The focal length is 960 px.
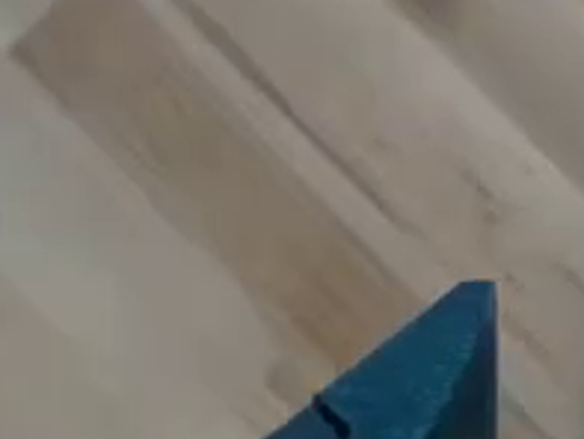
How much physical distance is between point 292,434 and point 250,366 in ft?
0.75

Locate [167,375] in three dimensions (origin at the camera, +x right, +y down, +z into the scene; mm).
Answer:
(-33, 45, 301)

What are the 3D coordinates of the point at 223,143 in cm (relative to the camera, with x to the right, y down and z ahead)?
(-1.8, -2.3, 29.8)

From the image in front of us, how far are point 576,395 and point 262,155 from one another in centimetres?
11.9

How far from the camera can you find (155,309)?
30.1 cm

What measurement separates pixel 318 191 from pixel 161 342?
0.06 m

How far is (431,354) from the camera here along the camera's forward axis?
84 millimetres

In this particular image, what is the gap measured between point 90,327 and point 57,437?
0.03m

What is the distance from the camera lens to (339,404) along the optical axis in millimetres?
76

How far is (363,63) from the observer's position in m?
0.29

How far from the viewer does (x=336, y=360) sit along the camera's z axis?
0.29m

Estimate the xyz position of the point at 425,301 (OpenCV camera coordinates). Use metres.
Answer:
(0.041, 0.025, 0.291)

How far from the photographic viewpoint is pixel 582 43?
0.930 ft

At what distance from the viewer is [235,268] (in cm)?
29.8

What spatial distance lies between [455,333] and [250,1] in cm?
22.4

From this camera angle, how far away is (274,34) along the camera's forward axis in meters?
0.30

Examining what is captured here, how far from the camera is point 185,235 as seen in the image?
0.30 metres
